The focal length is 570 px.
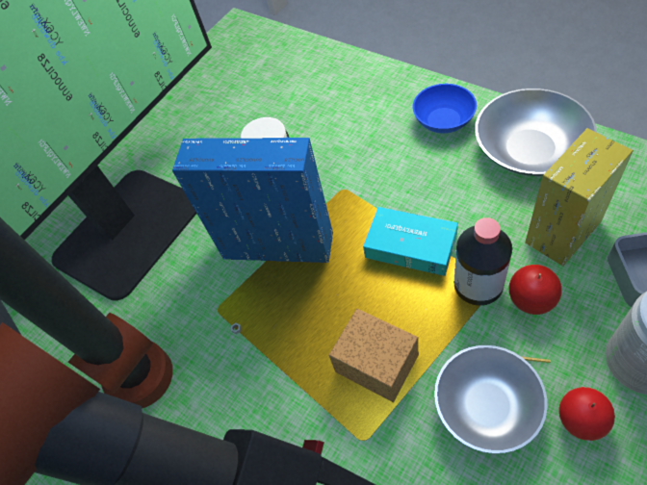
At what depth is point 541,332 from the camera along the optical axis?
747 millimetres

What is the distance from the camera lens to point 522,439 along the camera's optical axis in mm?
657

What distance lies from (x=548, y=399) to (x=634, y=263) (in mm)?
238

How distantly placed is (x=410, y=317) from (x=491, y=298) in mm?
112

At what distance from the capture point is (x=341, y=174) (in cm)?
94.5

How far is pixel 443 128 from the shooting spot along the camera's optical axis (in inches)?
36.13

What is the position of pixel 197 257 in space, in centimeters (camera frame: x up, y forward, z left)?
(-2.3, 89.8, 19.8)

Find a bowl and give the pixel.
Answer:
(491, 398)

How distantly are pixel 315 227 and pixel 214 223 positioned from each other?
145 mm

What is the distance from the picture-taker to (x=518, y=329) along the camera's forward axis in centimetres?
75.4

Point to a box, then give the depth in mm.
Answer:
(375, 354), 698 mm

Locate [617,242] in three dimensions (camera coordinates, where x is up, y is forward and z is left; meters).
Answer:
(-0.001, 0.757, -0.397)

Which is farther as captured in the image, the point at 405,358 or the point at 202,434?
the point at 405,358

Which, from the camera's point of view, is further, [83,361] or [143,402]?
[143,402]

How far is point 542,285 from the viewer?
71.8 cm

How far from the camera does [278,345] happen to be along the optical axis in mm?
793

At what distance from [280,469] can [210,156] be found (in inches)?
16.94

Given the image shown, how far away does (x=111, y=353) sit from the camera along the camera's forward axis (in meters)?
0.677

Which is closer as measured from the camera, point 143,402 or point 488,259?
point 488,259
